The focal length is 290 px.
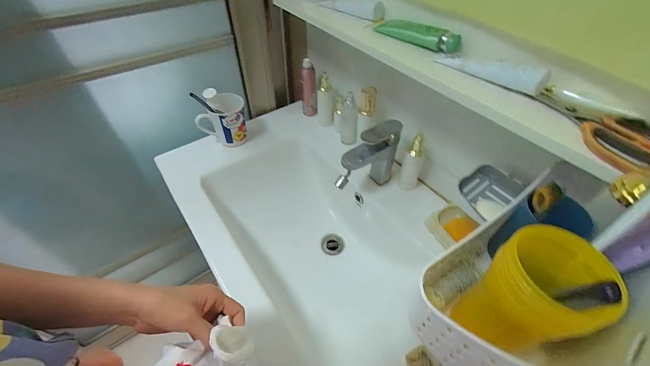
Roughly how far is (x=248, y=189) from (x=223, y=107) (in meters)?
0.216

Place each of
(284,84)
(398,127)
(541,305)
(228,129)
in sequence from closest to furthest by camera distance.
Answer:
(541,305) → (398,127) → (228,129) → (284,84)

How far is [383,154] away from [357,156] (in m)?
0.060

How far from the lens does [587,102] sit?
364mm

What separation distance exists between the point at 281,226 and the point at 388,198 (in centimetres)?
29.8

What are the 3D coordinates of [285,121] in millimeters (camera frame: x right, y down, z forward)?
(-119, -181, 846)

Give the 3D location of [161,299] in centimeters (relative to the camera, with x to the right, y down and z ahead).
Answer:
(-17.5, 12.5, 30.5)

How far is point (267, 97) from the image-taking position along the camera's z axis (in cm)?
111.0

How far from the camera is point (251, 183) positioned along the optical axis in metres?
0.759

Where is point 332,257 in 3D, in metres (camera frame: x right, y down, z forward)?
(0.020, 0.204, 0.776)

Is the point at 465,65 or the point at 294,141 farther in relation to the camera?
the point at 294,141

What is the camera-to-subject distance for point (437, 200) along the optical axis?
26.64 inches

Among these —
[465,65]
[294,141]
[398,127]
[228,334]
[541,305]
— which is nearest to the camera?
[541,305]

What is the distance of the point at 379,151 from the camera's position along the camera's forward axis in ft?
1.922

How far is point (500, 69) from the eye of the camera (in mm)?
396

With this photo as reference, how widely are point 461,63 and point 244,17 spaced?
2.266 ft

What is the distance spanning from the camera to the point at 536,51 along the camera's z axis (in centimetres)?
36.2

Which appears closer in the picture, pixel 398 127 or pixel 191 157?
pixel 398 127

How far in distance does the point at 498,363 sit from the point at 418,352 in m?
0.277

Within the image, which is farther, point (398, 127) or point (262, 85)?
point (262, 85)

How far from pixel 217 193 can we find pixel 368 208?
39.1 cm

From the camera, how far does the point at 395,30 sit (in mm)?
510

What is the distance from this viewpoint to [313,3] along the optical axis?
2.149ft
